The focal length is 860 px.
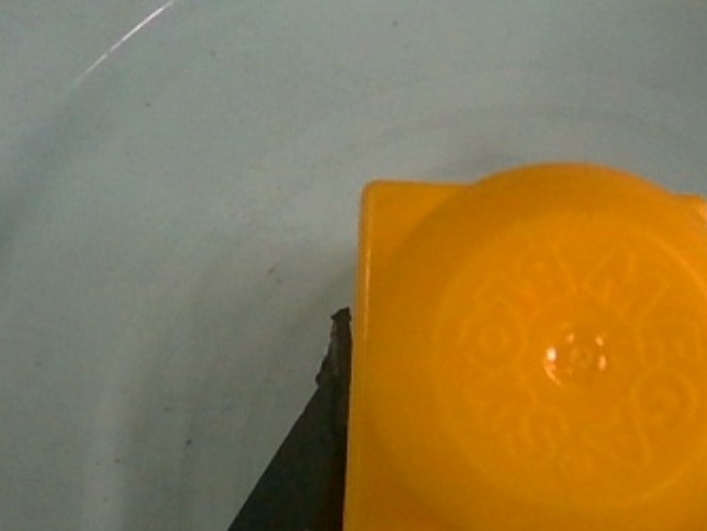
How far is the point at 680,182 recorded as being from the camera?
0.11m

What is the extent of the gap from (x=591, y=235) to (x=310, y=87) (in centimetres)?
5.9

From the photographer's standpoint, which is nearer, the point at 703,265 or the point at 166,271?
the point at 703,265

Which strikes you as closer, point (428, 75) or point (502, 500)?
point (502, 500)

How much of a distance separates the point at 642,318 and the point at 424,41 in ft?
0.20

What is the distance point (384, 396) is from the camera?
0.06m

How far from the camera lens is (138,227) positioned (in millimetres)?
113

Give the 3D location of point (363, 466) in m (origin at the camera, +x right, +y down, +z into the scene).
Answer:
(0.001, 0.016, 0.069)

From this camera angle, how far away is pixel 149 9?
115 mm

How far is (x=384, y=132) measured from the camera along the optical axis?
11.2cm

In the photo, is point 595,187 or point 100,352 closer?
point 595,187

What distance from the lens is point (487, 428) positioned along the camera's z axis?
2.42 inches

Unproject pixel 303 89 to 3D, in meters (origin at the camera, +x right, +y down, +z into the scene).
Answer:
(-0.007, -0.023, 0.113)

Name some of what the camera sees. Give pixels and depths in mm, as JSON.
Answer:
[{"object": "pale green plate", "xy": [98, 227], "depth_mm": 112}, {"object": "yellow block", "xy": [562, 417], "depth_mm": 61}]

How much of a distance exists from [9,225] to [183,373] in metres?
0.03

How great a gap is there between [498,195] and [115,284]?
0.06 m

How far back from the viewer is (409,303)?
6.4 centimetres

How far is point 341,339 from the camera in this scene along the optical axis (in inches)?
3.89
